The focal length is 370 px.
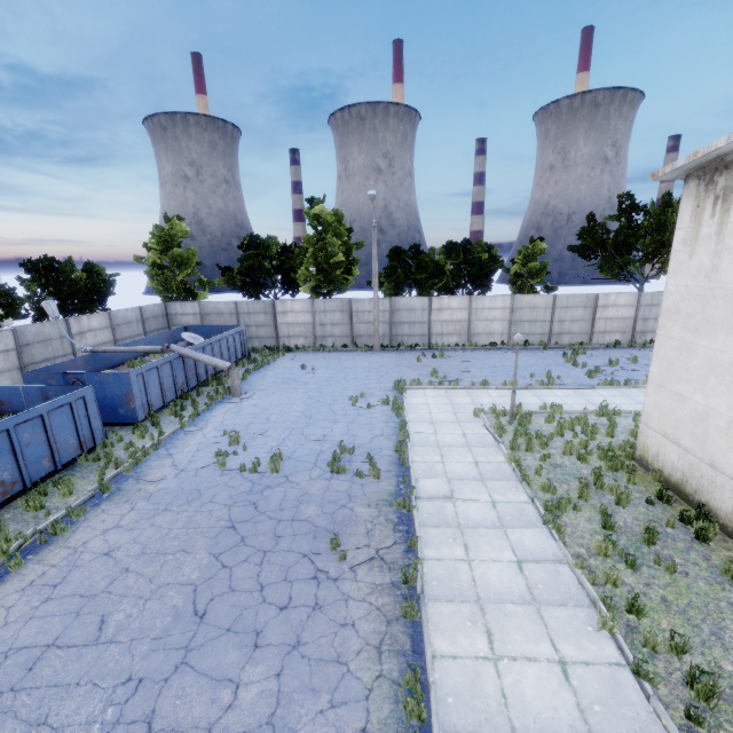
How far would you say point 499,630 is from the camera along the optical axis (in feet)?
20.2

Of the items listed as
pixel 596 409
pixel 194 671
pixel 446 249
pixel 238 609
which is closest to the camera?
pixel 194 671

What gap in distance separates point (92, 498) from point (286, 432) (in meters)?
6.03

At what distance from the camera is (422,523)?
8.78 m

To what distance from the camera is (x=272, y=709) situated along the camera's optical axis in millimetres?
5168

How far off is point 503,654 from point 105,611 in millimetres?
7018

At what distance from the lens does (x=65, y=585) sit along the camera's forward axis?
7312mm

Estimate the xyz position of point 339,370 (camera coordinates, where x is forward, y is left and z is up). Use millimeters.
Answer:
(22000, 1616, -241)

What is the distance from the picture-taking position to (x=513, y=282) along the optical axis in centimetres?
3002

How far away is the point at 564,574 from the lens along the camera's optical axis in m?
7.26

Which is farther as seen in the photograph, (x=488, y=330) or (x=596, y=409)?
(x=488, y=330)

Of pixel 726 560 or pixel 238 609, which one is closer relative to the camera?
pixel 238 609

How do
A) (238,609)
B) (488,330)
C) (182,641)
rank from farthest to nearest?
(488,330)
(238,609)
(182,641)

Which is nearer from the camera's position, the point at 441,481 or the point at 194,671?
the point at 194,671

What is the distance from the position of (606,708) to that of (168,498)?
1009cm

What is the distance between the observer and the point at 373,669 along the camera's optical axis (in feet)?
18.5

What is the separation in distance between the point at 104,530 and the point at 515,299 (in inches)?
1016

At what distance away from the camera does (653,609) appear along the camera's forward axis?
6477mm

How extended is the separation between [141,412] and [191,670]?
37.8 feet

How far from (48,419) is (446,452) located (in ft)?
40.1

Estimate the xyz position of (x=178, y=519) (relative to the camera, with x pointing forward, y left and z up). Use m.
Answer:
(9.18, 4.72, -3.83)

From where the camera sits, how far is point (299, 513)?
9273 millimetres

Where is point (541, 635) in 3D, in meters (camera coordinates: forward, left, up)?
(6.09, -2.90, -4.46)
